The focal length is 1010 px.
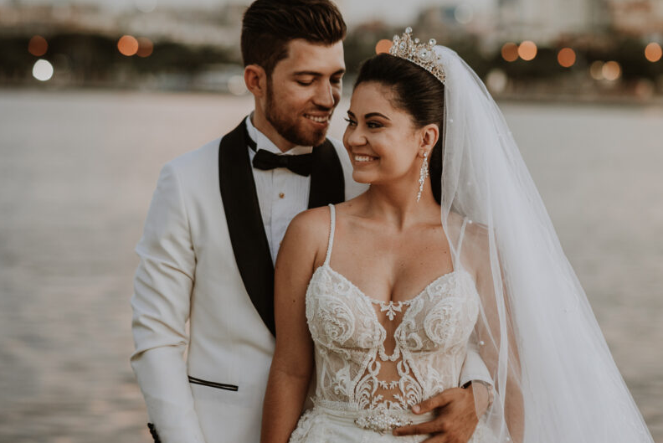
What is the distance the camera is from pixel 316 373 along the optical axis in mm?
2779

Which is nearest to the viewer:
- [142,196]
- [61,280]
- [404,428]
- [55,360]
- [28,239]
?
[404,428]

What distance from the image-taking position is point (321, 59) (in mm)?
2838

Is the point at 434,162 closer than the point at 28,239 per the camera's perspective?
Yes

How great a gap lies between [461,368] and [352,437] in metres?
0.35

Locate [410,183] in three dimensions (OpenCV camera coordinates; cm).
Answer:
(22, -10, 276)

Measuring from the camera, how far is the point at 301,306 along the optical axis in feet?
8.78

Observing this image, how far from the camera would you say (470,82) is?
278cm

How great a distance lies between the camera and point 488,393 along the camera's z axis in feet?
8.79

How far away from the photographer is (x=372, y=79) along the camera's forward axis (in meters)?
2.67

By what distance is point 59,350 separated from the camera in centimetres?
1042

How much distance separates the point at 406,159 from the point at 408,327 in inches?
17.6

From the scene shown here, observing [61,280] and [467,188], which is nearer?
[467,188]

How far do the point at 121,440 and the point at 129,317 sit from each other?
14.5 ft

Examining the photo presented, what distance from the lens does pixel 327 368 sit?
8.83 feet

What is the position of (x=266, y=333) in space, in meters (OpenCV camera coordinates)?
(-0.18, 0.31, 2.81)

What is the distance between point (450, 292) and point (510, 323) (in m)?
0.27

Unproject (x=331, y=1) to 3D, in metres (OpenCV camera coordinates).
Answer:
(0.00, -0.64, 2.97)

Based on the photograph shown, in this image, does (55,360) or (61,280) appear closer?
(55,360)

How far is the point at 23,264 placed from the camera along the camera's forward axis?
1652 centimetres

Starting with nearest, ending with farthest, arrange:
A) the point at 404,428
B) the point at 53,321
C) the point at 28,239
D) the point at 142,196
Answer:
1. the point at 404,428
2. the point at 53,321
3. the point at 28,239
4. the point at 142,196

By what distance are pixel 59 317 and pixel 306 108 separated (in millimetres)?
9836

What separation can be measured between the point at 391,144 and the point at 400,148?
0.03 m
